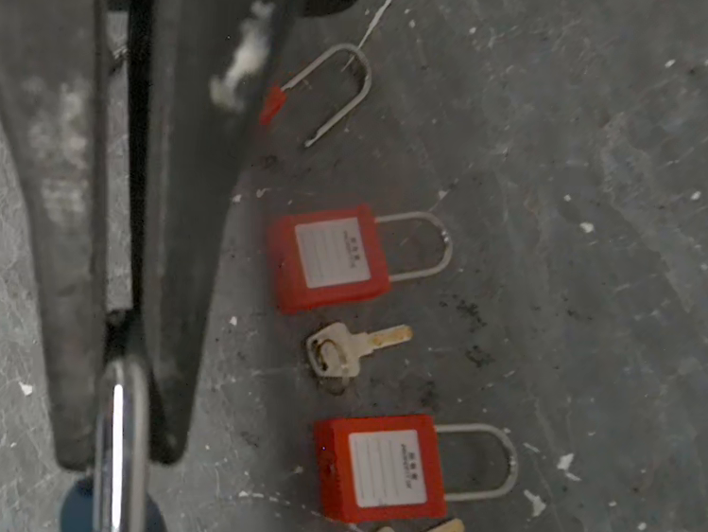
Seen from the camera, the spot at pixel (186, 514) lies at a depth of 26.2 centimetres.
The vector from the spot at pixel (186, 514) to the spot at pixel (673, 17) has a length of 38.0 centimetres.
Measured from the camera, the spot at pixel (474, 291) is 35.3 centimetres away.
The distance from the camera to the spot at pixel (160, 418) is 8.1 centimetres.
The scene depth at the spot at pixel (180, 205) is 7.4 centimetres.
In the real scene, the spot at pixel (180, 205) and the spot at pixel (169, 452) are separated by 3.2 centimetres, point to point.
The depth of the spot at pixel (169, 452) is 8.3 centimetres.
